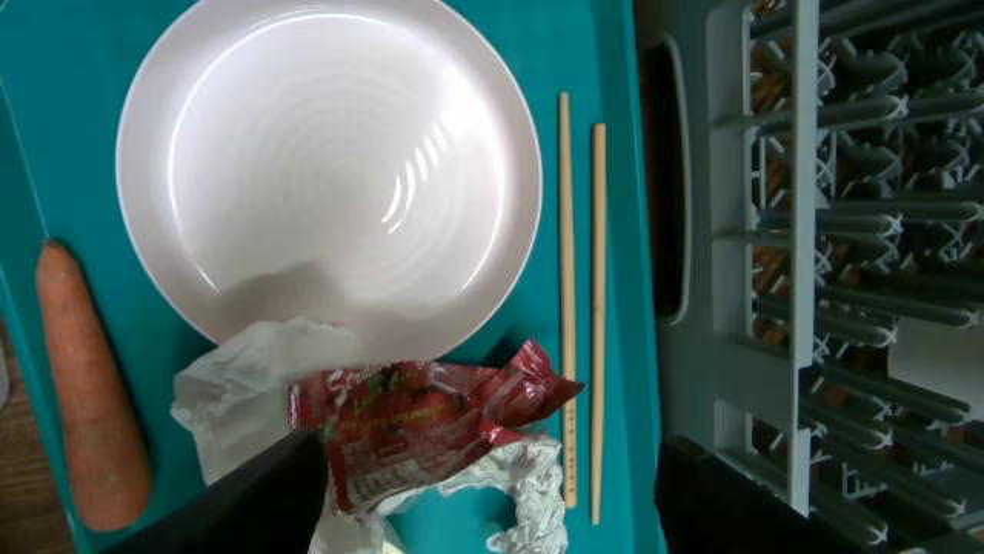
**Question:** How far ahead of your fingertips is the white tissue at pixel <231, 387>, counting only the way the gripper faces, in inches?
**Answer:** 4.1 in

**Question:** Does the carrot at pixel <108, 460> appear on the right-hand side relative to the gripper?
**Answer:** no

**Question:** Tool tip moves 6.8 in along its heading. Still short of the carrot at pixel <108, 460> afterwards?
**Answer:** no

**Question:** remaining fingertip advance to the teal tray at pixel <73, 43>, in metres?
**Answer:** 0.162 m

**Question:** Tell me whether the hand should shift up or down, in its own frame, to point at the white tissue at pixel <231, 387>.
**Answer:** down

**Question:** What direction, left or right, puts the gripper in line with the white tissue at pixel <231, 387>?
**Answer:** left

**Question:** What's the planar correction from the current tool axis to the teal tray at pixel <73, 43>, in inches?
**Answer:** left by 7.0 in and up by 2.7 in

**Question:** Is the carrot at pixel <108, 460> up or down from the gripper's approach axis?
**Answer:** down

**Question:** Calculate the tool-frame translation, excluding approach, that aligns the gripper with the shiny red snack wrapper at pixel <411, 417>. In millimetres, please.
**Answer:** left by 38 mm and down by 90 mm

